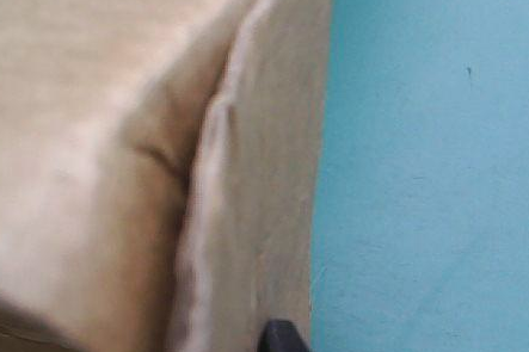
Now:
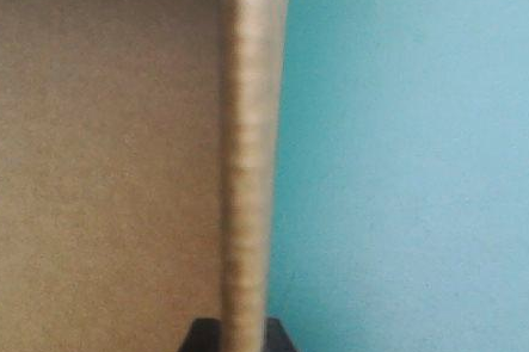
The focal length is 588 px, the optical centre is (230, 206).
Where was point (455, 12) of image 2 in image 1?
out of view
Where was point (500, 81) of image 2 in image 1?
out of view
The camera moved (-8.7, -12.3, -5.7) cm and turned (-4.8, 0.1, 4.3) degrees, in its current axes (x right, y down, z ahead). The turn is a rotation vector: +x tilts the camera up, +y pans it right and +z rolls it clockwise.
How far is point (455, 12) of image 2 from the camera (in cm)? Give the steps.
In image 1: out of view, so can't triangulate
Estimated depth ≈ 41.1 cm
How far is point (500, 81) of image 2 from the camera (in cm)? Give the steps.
In image 1: out of view, so can't triangulate
Estimated depth ≈ 38.4 cm
